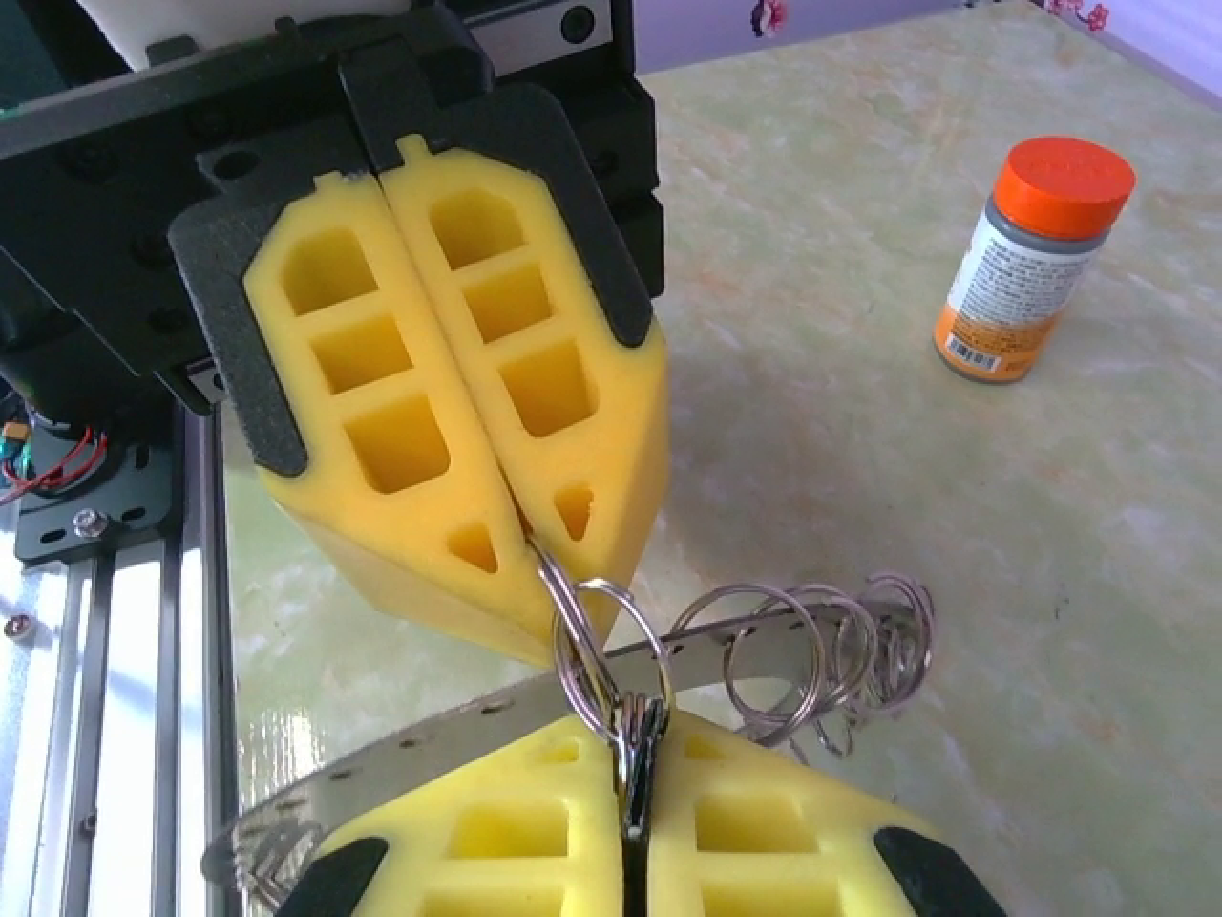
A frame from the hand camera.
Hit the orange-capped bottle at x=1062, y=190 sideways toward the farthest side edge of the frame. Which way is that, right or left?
Left.
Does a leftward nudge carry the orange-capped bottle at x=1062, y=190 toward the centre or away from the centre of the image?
Toward the centre.
